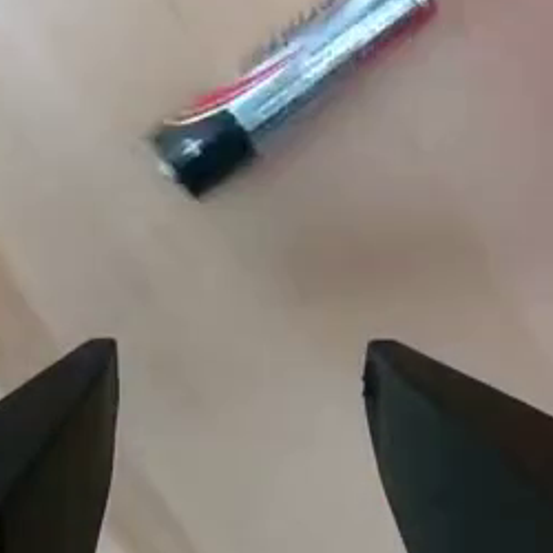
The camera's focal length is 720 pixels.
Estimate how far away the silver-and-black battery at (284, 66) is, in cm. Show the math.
Real span: about 1.3 cm
Opposite edges: (268, 45), (310, 100)
Span in the image = sqrt((310 - 268)^2 + (100 - 45)^2) = 69 px
Depth = focal length * real span / span in the image = 720 * 1.3 / 69 = 13.6 cm
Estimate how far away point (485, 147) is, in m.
0.14
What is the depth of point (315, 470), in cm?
15.3
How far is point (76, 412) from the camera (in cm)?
7.9
